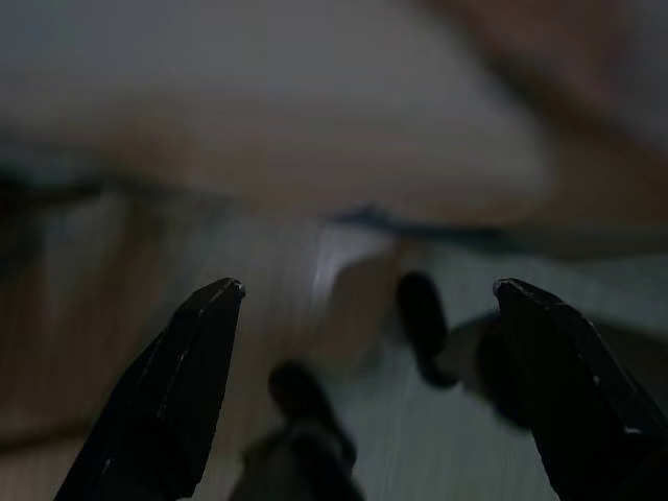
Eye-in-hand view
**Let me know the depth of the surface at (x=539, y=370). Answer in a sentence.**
Relative to the camera, the surface at (x=539, y=370) sits at a depth of 8.7 cm.

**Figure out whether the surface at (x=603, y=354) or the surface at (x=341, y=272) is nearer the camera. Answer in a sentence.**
Measured from the camera, the closer of the surface at (x=341, y=272) and the surface at (x=603, y=354) is the surface at (x=603, y=354).

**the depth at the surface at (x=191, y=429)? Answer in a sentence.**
In this image, the depth of the surface at (x=191, y=429) is roughly 7.9 cm.

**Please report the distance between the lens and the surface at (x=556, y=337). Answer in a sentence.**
From the lens, the surface at (x=556, y=337) is about 8.3 cm away.

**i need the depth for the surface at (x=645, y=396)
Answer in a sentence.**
In camera coordinates, the surface at (x=645, y=396) has a depth of 6.9 cm.

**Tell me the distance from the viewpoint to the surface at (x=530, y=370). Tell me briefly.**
The surface at (x=530, y=370) is at a depth of 9.0 cm.

